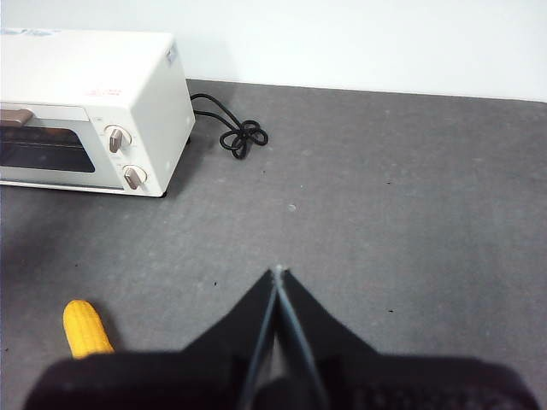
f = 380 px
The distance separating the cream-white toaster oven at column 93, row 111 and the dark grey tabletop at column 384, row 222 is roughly 0.46 m.
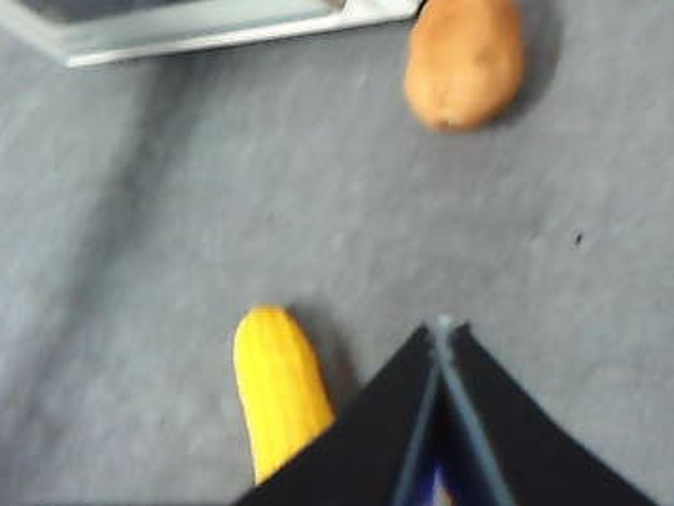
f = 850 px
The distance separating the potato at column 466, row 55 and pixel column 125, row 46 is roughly 0.33 m.
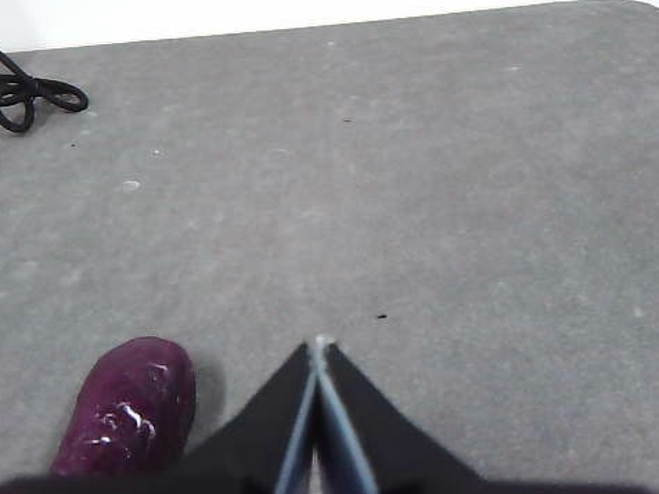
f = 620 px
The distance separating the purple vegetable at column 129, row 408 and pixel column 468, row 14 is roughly 0.66 m.
